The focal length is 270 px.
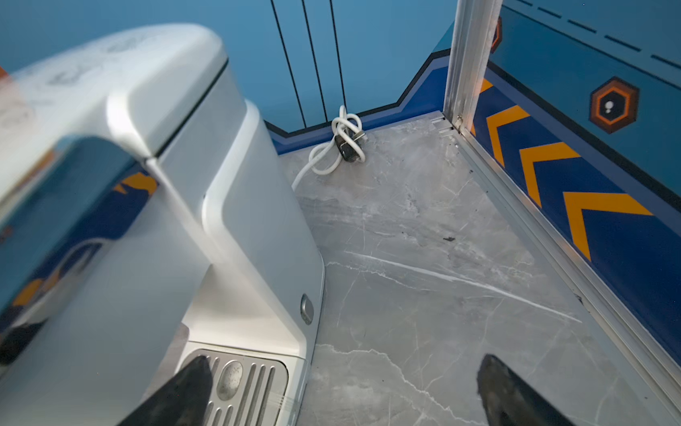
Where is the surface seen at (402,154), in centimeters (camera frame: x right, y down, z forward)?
(9.6, -8.4, 41.8)

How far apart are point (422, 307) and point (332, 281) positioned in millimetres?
99

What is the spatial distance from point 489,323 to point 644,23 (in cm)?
26.2

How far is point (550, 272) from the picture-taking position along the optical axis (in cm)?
27.2

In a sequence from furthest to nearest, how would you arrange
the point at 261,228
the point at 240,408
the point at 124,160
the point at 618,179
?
the point at 618,179, the point at 240,408, the point at 261,228, the point at 124,160

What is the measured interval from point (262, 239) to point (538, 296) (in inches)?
10.45

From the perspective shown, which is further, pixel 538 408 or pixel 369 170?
pixel 369 170

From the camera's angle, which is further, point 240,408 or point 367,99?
point 367,99

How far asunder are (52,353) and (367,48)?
44.2 cm

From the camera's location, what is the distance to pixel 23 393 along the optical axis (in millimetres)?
76

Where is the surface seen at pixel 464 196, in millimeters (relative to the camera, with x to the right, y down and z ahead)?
(161, -20, 348)

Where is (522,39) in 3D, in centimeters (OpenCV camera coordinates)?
(22.4, -19.7, 32.9)

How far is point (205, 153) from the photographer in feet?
0.405

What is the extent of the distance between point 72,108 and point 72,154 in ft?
0.081

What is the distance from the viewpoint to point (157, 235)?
11.0 cm

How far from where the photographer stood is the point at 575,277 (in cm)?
29.4

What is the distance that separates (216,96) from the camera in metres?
0.131

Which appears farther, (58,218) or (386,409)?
(386,409)

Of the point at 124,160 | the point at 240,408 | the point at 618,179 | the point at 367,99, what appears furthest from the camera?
the point at 367,99

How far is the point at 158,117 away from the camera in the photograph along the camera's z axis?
0.099 m

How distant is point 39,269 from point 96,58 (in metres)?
0.100

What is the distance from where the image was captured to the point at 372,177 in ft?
1.303

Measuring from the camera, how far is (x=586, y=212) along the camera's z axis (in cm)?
30.2
